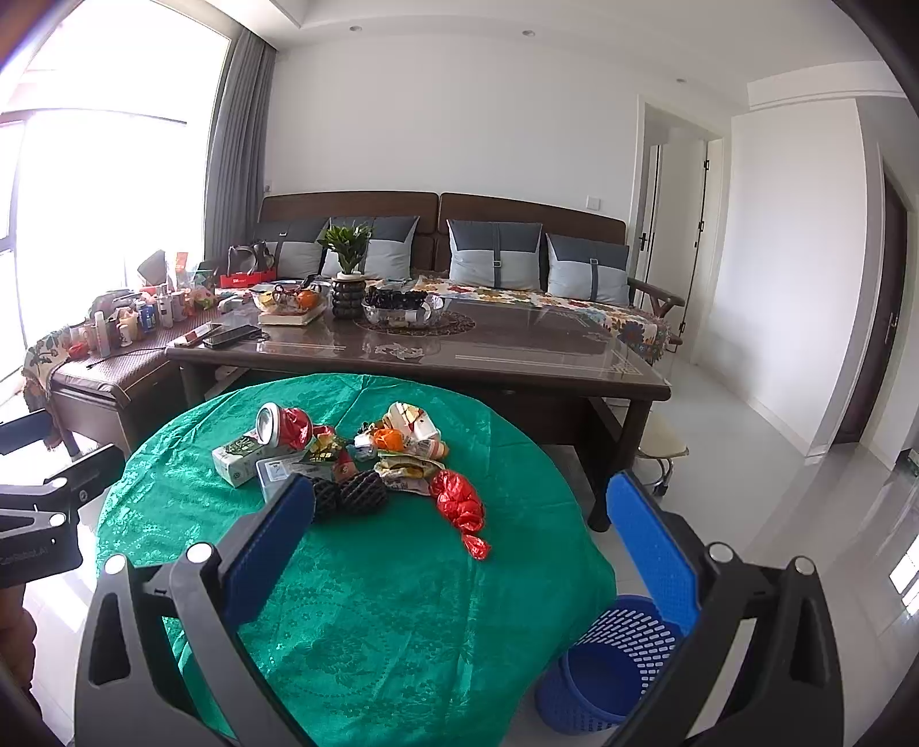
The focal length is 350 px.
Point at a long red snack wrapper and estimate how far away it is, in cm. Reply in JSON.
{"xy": [454, 493], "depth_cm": 38.8}
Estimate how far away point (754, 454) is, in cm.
135.4
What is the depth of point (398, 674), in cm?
21.3
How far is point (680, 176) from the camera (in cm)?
242.0
